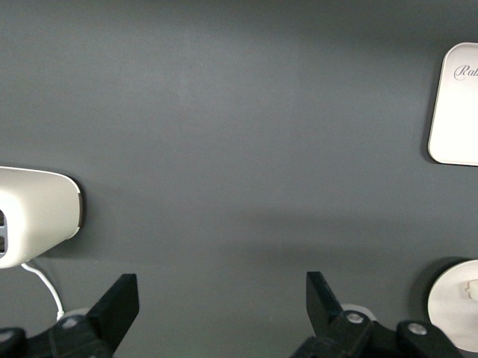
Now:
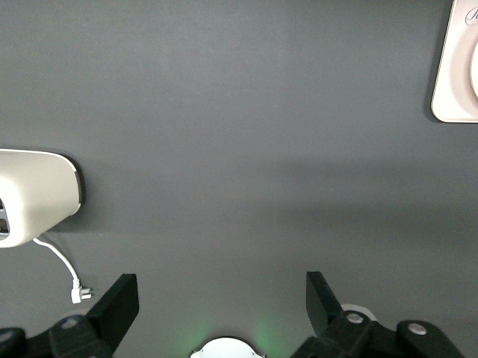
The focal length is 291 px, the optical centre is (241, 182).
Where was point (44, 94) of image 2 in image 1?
[57, 115]
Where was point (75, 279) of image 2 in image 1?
[60, 311]
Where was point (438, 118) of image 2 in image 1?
[435, 159]
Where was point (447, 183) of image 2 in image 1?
[445, 221]
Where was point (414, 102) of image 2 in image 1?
[413, 144]
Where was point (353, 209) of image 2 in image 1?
[356, 244]
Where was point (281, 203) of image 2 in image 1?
[286, 235]
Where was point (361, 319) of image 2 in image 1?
on the gripper
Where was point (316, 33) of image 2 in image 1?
[325, 76]
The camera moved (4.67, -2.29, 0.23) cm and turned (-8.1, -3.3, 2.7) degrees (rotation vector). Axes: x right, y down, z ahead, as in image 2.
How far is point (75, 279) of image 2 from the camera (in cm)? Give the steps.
Same point in image 1: (60, 311)
Lens distortion: small
Corrected for the turn = (60, 311) rotated by (8.1, 3.3, -2.7) degrees = (96, 268)
Parallax in x = 96 − 75 = 21 px
Pixels from centre = 96 − 241 = -145 px
Depth = (focal length × move right − pixels from centre × move ahead) / parallax = (291 × 4.67 − (-145) × 0.23) / 21 = (1358.97 − (-33.35)) / 21 = 1392.32 / 21 = 66.3 cm
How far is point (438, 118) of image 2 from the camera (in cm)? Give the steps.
Same point in image 1: (435, 159)
Lens distortion: small
Corrected for the turn = (435, 159) rotated by (8.1, 3.3, -2.7) degrees = (463, 105)
Parallax in x = 463 − 438 = 25 px
Pixels from centre = 463 − 241 = 222 px
Depth = (focal length × move right − pixels from centre × move ahead) / parallax = (291 × 4.67 − 222 × 0.23) / 25 = (1358.97 − 51.06) / 25 = 1307.91 / 25 = 52.3 cm
